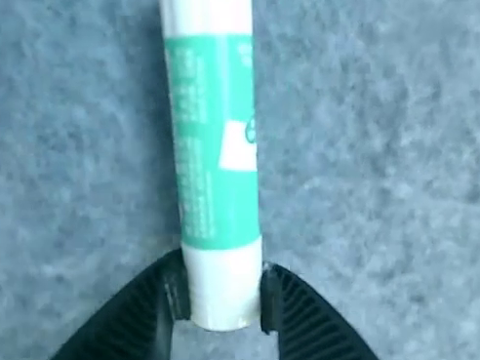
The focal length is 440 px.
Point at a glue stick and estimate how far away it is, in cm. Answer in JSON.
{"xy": [206, 4], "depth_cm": 8.6}
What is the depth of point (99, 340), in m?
0.09
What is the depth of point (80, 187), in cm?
12.3
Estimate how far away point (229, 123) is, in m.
0.10
